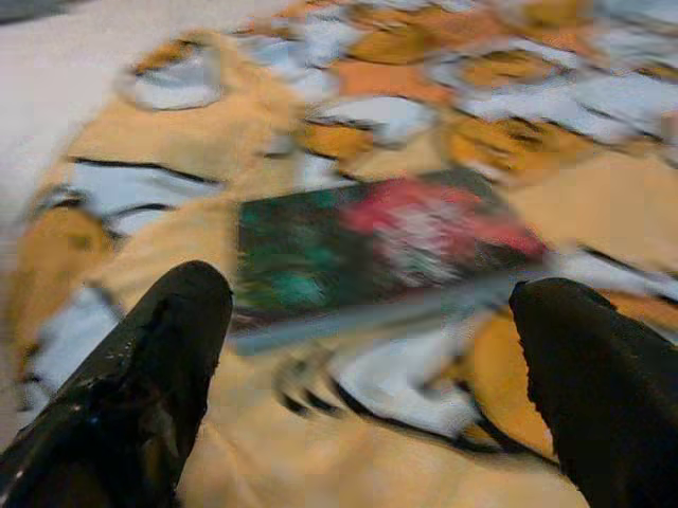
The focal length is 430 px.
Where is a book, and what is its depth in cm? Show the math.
Location: (377, 253)
Opposite edges: (236, 280), (519, 219)
Span in the image = √((519 - 236)² + (280 - 219)²) = 289 px
Physical span ≈ 18.8 cm
Distance = focal length × physical span / span in the image = 430 × 18.8 / 289 = 28.0 cm
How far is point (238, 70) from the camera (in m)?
0.497
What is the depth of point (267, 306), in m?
0.251
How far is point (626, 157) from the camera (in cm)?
33.8
